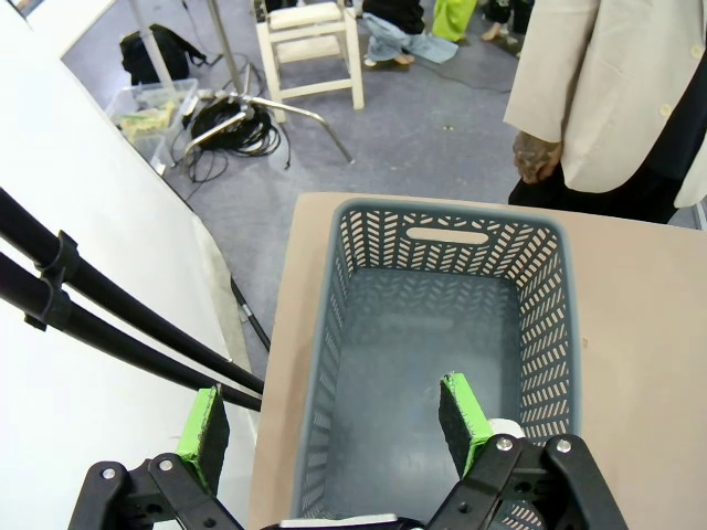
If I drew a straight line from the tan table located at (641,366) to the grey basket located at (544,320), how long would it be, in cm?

Roughly 19.2 cm

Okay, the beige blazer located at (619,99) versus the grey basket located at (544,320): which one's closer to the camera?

The grey basket

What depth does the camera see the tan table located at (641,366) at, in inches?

Roughly 16.2 in

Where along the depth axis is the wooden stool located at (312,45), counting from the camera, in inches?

Roughly 69.9 in

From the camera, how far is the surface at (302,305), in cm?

Roughly 46.3 cm

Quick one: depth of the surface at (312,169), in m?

Roughly 1.652 m

